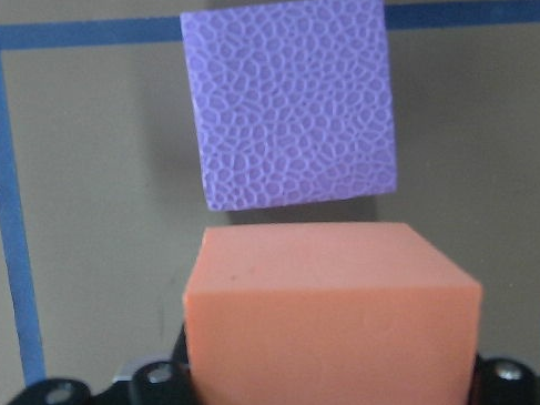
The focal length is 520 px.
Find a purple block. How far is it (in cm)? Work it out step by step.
Pixel: (289, 101)
Edges: (281, 2), (304, 203)
Span in pixels = sqrt((304 - 281)^2 + (203 - 2)^2) = 202 px
Physical span ≈ 5.9 cm
Depth = focal length * physical span / span in pixels = 520 * 5.9 / 202 = 15.2 cm
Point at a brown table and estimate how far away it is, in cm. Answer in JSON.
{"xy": [91, 206], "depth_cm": 22.1}
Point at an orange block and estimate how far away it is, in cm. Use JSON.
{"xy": [329, 317], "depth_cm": 11.2}
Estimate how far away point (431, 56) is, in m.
0.21
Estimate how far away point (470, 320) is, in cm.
11.2
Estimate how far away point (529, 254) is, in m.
0.23
